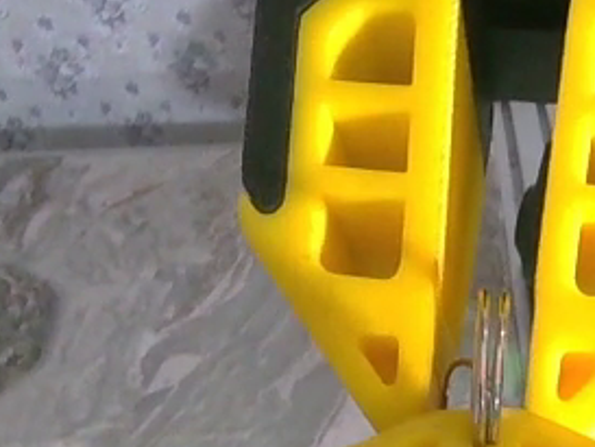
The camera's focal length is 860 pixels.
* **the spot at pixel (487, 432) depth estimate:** 0.082 m
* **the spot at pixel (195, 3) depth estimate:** 0.724 m
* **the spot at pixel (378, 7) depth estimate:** 0.107 m
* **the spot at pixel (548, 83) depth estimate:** 0.152 m
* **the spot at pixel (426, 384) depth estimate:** 0.101 m
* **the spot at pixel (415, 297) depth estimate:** 0.103 m
